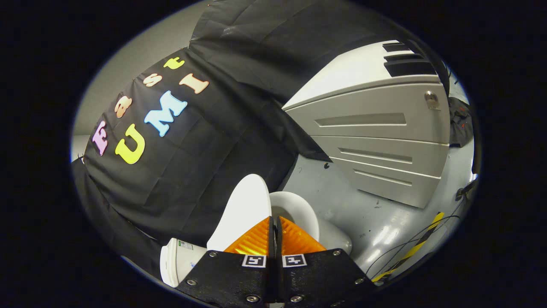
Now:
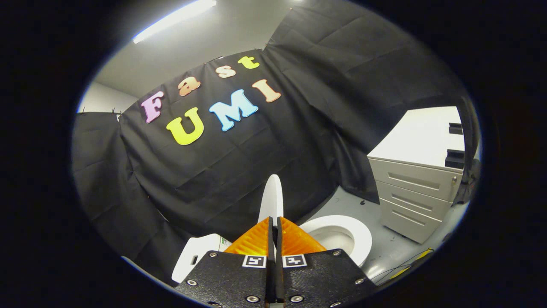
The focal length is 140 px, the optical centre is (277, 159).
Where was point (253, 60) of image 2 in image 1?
[178, 59]
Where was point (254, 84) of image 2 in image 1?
[180, 82]
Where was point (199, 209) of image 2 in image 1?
[171, 219]
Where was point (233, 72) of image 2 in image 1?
[159, 77]
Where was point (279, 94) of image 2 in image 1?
[207, 82]
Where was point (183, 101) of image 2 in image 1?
[121, 122]
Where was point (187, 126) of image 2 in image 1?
[131, 145]
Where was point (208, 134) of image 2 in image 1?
[149, 144]
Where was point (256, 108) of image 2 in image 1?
[185, 103]
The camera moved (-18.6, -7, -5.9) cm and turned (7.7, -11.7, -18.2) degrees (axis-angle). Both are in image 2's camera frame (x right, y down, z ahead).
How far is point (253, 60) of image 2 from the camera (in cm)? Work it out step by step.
In image 1: (178, 59)
Lens distortion: too large to triangulate
Depth by eye ≈ 118.7 cm
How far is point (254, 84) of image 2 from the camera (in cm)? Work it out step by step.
In image 1: (180, 82)
Lens distortion: too large to triangulate
Depth by eye ≈ 114.5 cm
